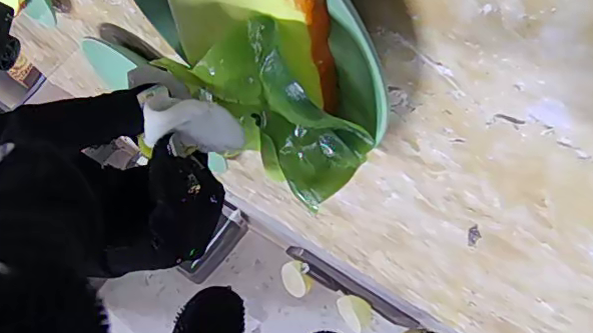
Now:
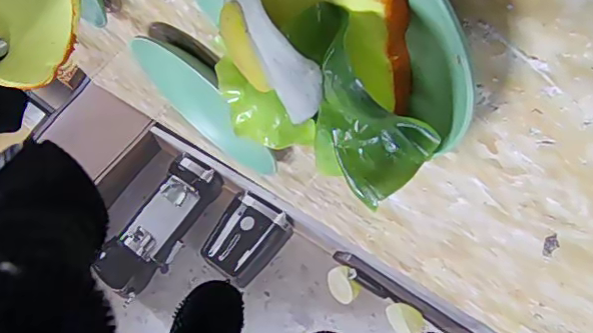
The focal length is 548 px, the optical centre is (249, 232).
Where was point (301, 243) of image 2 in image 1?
[255, 239]
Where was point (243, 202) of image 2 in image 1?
hidden
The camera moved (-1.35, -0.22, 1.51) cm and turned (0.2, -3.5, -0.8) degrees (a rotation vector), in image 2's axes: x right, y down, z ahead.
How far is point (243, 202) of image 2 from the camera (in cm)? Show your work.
Same point in image 1: hidden, so can't triangulate
Estimated depth ≈ 73.4 cm
